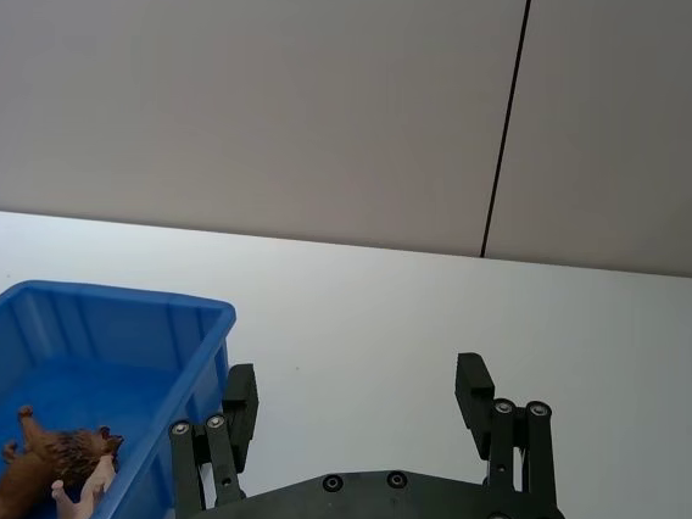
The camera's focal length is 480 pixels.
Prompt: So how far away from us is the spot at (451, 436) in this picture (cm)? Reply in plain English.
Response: The depth of the spot at (451, 436) is 34.7 centimeters.

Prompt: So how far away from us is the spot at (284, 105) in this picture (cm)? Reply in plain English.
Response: The depth of the spot at (284, 105) is 52.0 centimeters.

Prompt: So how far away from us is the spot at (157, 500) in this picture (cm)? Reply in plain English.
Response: The depth of the spot at (157, 500) is 27.2 centimeters.

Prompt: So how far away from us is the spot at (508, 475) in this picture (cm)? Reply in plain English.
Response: The depth of the spot at (508, 475) is 13.0 centimeters.

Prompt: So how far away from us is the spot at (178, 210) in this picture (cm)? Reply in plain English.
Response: The depth of the spot at (178, 210) is 60.9 centimeters.

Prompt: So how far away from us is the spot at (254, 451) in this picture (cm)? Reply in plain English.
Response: The depth of the spot at (254, 451) is 33.3 centimeters.

